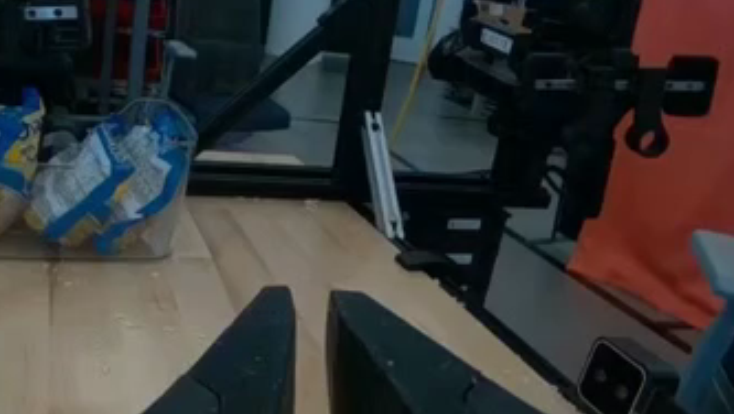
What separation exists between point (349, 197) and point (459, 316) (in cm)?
26.9

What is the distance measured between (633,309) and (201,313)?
117.68 inches

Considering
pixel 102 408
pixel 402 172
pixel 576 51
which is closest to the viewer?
pixel 102 408

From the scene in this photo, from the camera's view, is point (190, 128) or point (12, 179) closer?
point (12, 179)

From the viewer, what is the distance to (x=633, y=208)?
301.5 cm

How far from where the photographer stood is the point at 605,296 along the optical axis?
339.7cm

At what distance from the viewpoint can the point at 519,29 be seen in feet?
2.61

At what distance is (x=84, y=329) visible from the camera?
46.6 cm

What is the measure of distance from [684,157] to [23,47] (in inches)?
102.49

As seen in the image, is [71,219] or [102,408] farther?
[71,219]

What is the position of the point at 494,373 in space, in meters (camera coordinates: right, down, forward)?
(0.088, 0.118, 0.526)

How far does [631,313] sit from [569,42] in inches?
106.33

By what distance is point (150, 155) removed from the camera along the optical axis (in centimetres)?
57.5

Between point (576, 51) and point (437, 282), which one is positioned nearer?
point (437, 282)

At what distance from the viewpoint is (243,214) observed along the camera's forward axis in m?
0.74

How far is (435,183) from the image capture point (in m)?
0.90

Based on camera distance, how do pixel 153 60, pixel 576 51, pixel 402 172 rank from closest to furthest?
pixel 576 51
pixel 402 172
pixel 153 60

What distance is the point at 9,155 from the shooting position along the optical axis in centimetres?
50.3

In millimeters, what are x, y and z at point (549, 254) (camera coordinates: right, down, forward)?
(893, 236, 3747)

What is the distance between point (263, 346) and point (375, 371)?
0.01 metres

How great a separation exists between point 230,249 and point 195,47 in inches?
117.60

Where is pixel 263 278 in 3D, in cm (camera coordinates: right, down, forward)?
(-8.8, 6.0, 59.7)

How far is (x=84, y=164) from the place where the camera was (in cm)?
55.5
